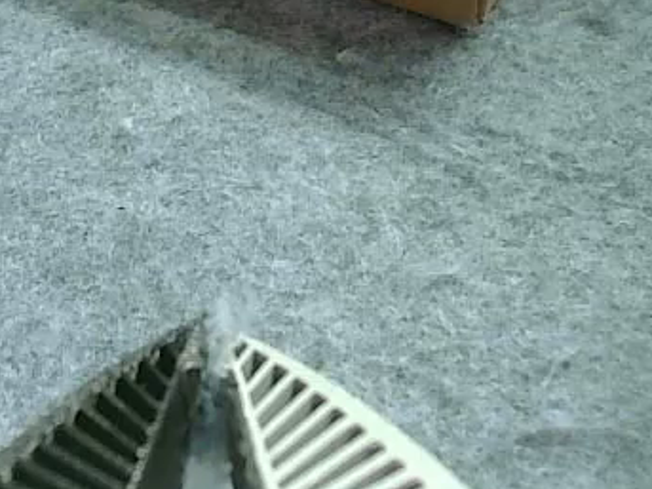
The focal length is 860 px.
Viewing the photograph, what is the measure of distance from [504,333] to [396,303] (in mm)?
24

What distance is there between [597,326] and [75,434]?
0.426ft

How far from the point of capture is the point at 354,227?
212 millimetres

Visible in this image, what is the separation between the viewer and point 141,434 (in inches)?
4.31

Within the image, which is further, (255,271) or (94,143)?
(94,143)

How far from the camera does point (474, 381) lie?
19.2cm

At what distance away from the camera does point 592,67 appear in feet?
0.758

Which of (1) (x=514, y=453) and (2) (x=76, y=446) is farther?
(1) (x=514, y=453)

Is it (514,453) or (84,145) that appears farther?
(84,145)

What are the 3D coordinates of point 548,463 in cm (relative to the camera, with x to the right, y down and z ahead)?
(4.5, 4.4, 18.3)

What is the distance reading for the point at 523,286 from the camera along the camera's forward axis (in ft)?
0.662

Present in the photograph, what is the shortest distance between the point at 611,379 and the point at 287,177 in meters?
0.088

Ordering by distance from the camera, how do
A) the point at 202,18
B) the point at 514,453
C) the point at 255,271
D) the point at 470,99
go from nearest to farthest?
the point at 514,453 < the point at 255,271 < the point at 470,99 < the point at 202,18

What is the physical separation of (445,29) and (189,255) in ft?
0.315

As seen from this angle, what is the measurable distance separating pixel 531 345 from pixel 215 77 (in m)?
0.111

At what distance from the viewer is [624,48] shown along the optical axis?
0.764 feet

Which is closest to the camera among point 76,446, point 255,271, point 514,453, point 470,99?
point 76,446

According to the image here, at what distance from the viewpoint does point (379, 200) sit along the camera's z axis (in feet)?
0.706

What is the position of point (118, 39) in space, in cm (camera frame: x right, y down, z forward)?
(-6.1, -6.1, 24.8)

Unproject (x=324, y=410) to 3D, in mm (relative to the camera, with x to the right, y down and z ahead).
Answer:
(0, 21, 111)

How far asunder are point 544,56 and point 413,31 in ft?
0.116

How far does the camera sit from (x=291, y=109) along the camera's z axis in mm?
231

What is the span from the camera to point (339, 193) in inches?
8.54
